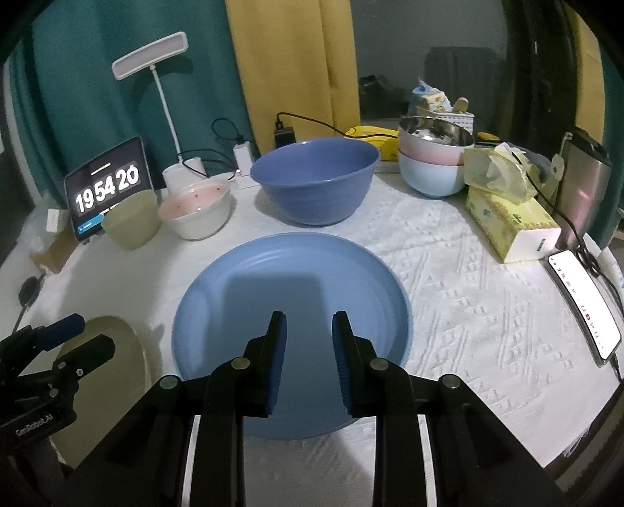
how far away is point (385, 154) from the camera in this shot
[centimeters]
Estimated at 39.5 cm.
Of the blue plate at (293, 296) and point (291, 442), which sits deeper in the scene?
The farther one is the blue plate at (293, 296).
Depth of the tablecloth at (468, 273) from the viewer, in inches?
It's roughly 8.5 in from the lens.
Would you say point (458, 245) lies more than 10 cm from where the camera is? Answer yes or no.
Yes.
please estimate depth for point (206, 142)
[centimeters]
Looks like 45.3 cm.
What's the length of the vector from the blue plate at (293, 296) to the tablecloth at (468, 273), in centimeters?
That's roughly 18.7 cm.
